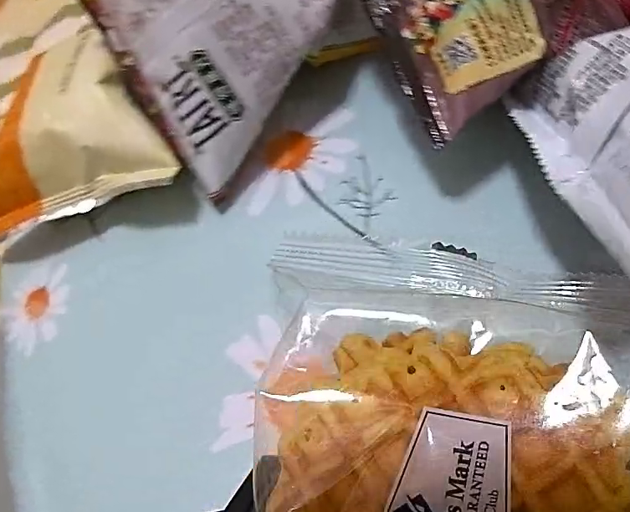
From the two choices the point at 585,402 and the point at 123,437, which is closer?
the point at 585,402

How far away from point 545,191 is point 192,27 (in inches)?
5.61

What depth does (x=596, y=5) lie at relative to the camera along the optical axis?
0.467ft

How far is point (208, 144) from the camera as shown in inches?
7.34

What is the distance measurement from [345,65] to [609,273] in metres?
0.152

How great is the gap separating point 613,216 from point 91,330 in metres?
0.188

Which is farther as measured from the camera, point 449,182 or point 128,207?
point 128,207

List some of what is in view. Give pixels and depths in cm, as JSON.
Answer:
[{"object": "pale yellow bag", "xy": [64, 154], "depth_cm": 19.0}, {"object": "grey bag", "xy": [212, 60], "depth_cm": 17.2}, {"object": "round daisy-print table", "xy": [123, 371], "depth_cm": 17.9}, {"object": "maroon bag", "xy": [481, 29], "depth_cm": 15.2}]

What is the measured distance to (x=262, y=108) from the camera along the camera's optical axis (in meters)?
0.191

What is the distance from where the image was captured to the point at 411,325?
0.113 meters

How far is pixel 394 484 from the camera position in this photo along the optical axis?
84 millimetres

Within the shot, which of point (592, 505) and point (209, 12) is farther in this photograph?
point (209, 12)

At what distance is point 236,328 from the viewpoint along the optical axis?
17.7 centimetres

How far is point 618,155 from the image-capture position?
0.413ft

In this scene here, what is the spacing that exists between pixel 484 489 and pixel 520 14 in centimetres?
14.4

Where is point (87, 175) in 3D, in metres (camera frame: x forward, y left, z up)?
(0.196, 0.094, 0.035)

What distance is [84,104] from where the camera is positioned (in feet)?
0.614

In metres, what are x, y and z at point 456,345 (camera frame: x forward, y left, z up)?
(0.104, -0.029, -0.019)
